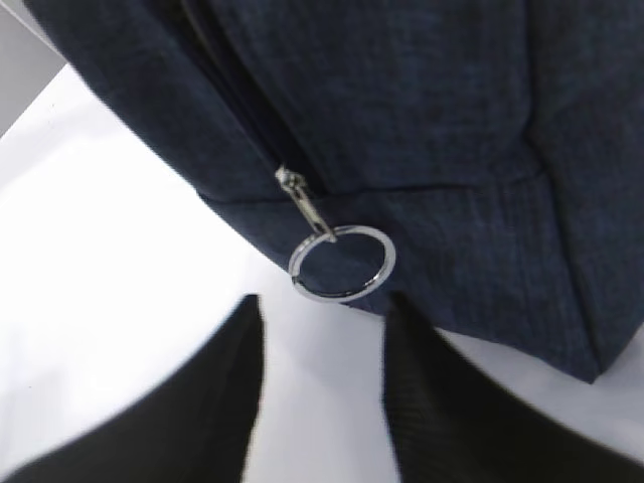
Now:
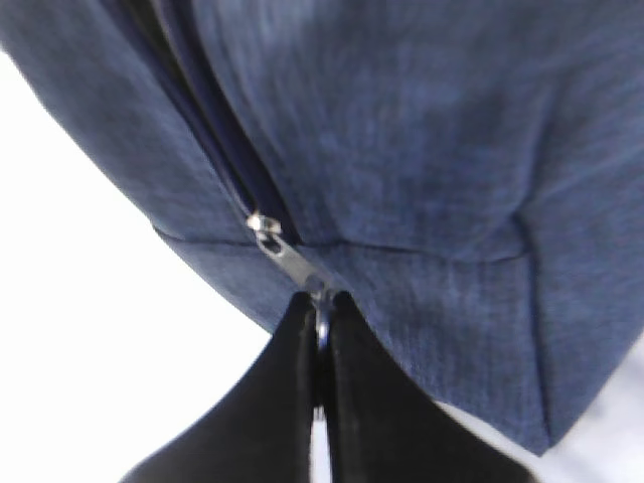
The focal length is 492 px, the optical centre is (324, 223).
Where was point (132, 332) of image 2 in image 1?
[217, 319]
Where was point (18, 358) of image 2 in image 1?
[130, 358]
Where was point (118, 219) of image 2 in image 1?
[191, 230]
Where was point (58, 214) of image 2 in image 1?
[143, 236]
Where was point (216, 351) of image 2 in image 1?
[289, 321]
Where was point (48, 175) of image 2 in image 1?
[130, 206]
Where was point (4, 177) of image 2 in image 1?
[95, 216]
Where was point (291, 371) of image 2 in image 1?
on the gripper
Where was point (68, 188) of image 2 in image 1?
[148, 213]
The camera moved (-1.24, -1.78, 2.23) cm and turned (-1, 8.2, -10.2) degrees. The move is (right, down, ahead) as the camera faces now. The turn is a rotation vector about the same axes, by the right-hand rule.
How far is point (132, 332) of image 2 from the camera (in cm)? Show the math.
In image 1: (217, 319)
Lens distortion: small
With the camera's turn undone = (217, 319) rotated by (1, -8.2, 10.2) degrees = (126, 287)
Shift in y = 287 − 332 = -45 px
Pixels from centre = 287 − 223 = 64 px
Depth = (focal length × move down − pixels from centre × move ahead) ÷ shift = (492 × (-1.78) − 64 × 2.23) ÷ (-45) = (-875.76 − 142.72) ÷ (-45) = -1018.48 ÷ (-45) = 22.6 cm
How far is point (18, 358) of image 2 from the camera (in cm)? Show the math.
In image 1: (130, 358)
Lens distortion: small
With the camera's turn undone = (130, 358) rotated by (1, -8.2, 10.2) degrees = (22, 313)
Shift in y = 313 − 358 = -45 px
Pixels from centre = 313 − 223 = 90 px
Depth = (focal length × move down − pixels from centre × move ahead) ÷ shift = (492 × (-1.78) − 90 × 2.23) ÷ (-45) = (-875.76 − 200.7) ÷ (-45) = -1076.46 ÷ (-45) = 23.9 cm
